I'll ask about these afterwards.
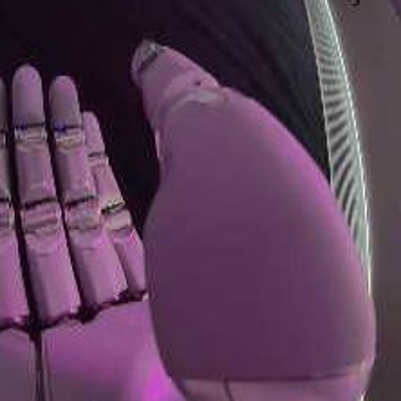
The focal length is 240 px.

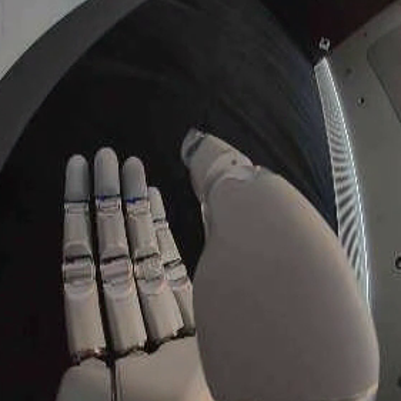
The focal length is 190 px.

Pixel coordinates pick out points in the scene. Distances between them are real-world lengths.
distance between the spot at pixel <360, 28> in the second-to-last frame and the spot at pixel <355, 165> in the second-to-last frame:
3 feet
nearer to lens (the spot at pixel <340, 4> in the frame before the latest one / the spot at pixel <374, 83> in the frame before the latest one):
The spot at pixel <374, 83> in the frame before the latest one
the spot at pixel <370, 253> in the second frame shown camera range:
4 feet
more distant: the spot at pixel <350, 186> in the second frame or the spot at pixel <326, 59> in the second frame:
The spot at pixel <326, 59> in the second frame
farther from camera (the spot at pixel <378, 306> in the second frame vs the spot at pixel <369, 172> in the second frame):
The spot at pixel <369, 172> in the second frame
